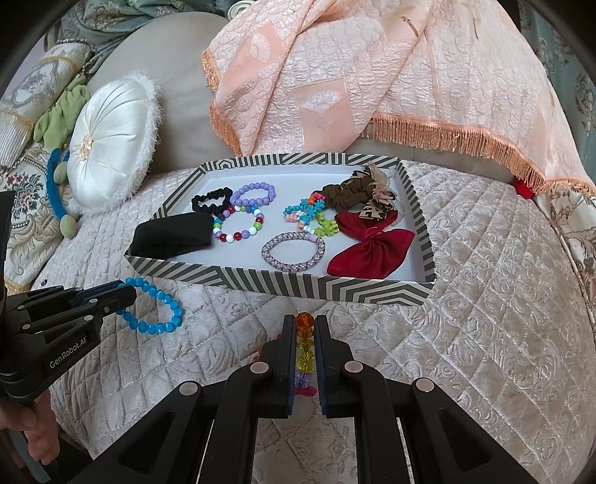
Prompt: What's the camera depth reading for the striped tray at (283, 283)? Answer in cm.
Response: 18.5 centimetres

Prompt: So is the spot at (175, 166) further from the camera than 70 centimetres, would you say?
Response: no

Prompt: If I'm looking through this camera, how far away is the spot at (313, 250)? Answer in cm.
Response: 23.5 centimetres

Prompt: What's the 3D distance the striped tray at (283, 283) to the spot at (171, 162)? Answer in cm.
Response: 55.4 centimetres

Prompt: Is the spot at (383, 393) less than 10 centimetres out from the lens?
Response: yes

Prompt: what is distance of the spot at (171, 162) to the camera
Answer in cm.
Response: 51.2 centimetres

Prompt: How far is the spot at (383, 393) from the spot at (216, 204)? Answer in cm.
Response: 32.6 centimetres

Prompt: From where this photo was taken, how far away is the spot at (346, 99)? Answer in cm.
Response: 30.1 centimetres

